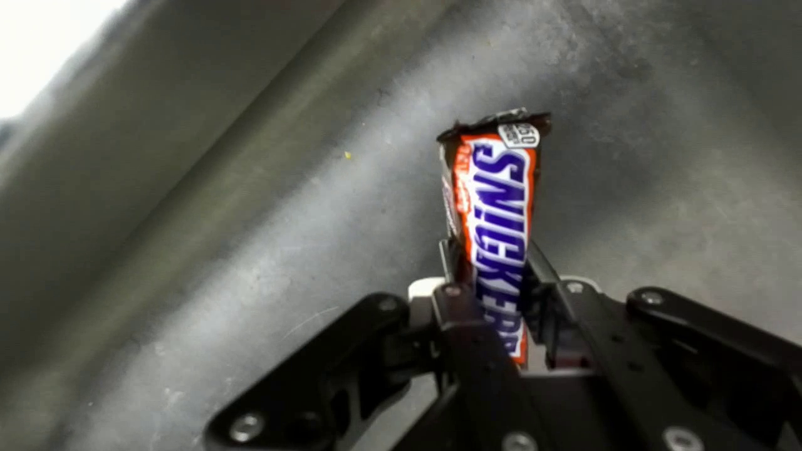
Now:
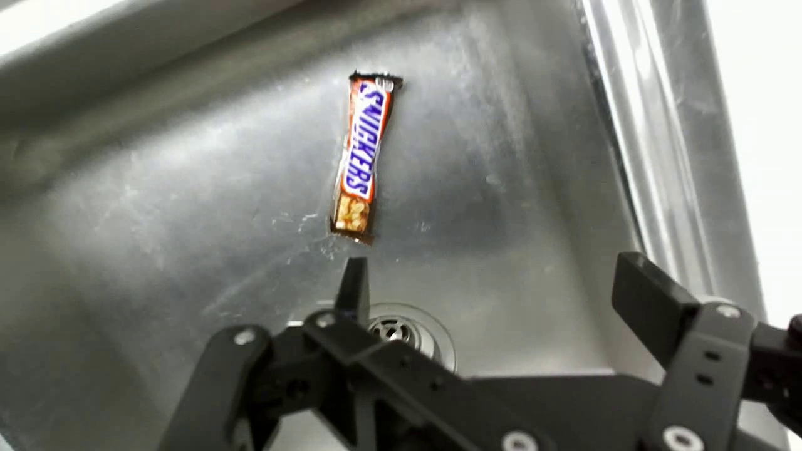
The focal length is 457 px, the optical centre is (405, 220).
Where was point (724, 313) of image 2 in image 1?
on the gripper
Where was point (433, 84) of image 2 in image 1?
[530, 85]
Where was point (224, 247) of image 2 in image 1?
hidden
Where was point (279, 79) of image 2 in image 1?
[310, 170]
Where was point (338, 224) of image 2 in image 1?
hidden
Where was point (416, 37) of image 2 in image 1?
[481, 29]
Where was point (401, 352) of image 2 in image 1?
on the gripper
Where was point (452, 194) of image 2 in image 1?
[612, 231]
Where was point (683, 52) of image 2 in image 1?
out of view
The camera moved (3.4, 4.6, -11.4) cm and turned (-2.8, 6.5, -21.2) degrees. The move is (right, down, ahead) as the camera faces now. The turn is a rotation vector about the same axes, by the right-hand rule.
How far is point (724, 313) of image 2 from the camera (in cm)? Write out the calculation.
In image 1: it moves with the camera, so can't triangulate
Estimated depth ~ 11.1 cm
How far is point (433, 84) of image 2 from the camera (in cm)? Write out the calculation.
In image 1: (530, 85)
Lens distortion: small
Without the rotation = (530, 85) rotated by (2.8, -6.5, 21.2) degrees = (521, 110)
Shift in x = 521 - 433 = 88 px
Pixels from centre = 521 - 405 = 116 px
Depth = (focal length * move right - pixels from centre * move ahead) / shift = (457 * 3.4 - 116 * (-11.4)) / 88 = (1553.8 - (-1322.4)) / 88 = 2876.2 / 88 = 32.7 cm
